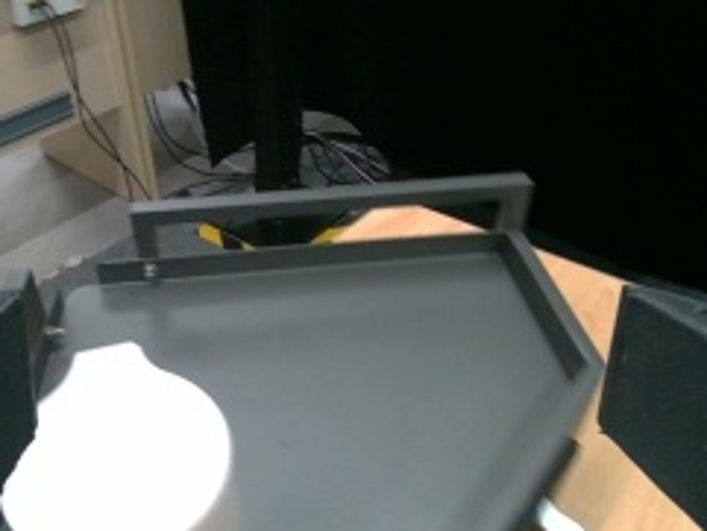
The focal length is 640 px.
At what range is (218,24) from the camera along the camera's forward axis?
1.49 metres

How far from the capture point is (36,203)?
197.9 cm

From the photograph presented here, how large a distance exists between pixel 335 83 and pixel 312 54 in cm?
9.3

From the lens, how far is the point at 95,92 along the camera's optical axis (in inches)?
62.89

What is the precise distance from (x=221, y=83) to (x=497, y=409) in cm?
139.8

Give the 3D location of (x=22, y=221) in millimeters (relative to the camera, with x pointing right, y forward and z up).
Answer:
(-1057, 1897, 142)

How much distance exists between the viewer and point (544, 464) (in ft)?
1.07

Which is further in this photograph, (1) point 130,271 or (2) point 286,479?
(1) point 130,271

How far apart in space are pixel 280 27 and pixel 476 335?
1.23 metres

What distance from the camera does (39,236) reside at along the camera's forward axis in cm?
184.8

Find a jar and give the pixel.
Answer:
[124,488]

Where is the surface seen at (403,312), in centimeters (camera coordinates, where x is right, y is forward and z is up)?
(3.1, 43.3, -3.1)

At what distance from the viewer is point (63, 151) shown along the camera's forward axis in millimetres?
2114

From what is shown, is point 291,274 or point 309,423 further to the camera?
point 291,274

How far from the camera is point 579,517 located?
0.47m

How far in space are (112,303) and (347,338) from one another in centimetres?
16.1

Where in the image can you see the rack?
(388, 365)

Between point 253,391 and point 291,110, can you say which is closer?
point 253,391

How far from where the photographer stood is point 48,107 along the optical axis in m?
1.49
